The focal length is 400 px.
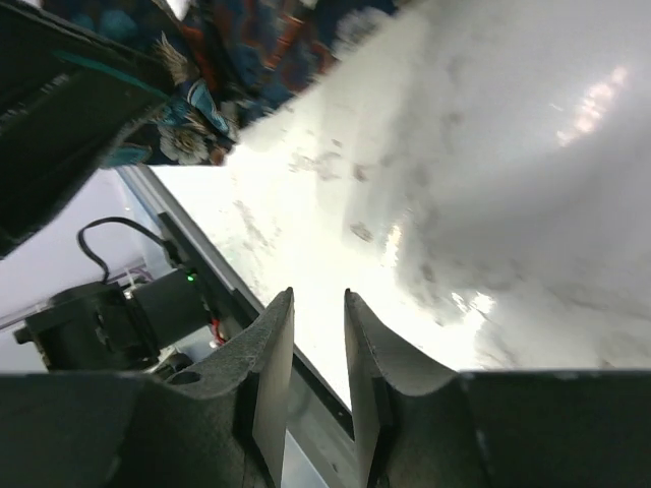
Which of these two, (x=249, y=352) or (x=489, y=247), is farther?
(x=489, y=247)

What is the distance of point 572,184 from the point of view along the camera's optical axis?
3.49 inches

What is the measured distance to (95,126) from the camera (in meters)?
0.121

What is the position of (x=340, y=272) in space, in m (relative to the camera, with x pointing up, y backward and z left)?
(-0.013, -0.188, -0.008)

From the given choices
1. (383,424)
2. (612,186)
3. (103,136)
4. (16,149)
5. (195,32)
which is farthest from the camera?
(195,32)

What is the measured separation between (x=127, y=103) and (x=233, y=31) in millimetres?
47

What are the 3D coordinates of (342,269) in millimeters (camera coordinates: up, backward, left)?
(-12, -186, -9)

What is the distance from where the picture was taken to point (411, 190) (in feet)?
0.423

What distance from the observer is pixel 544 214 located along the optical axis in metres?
0.097

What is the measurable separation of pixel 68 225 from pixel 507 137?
66.5cm

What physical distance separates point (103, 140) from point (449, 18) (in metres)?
0.106

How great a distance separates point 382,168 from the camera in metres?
0.135

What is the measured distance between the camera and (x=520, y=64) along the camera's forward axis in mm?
87

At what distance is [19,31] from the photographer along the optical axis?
100 mm

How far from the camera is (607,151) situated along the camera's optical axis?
0.264 ft

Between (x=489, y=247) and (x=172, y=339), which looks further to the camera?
(x=172, y=339)

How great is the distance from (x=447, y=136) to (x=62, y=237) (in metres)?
0.658

